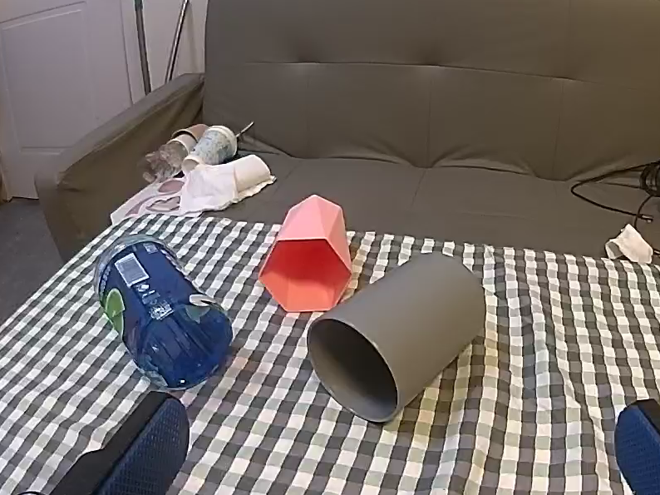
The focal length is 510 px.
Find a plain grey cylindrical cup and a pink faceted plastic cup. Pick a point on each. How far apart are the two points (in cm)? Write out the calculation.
Plain grey cylindrical cup: at (397, 337), depth ≈ 26.9 cm
Pink faceted plastic cup: at (310, 266), depth ≈ 38.6 cm
Gap in the image plane ≈ 7.6 cm
Depth gap = 38.6 - 26.9 = 11.7 cm
Distance = √(gap in the image plane² + depth gap²) = √(7.6² + 11.7²) = 14.0 cm
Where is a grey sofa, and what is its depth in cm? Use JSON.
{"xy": [439, 91], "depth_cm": 111.2}
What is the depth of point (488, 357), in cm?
33.9
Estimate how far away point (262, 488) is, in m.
0.249
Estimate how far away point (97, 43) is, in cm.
130.1
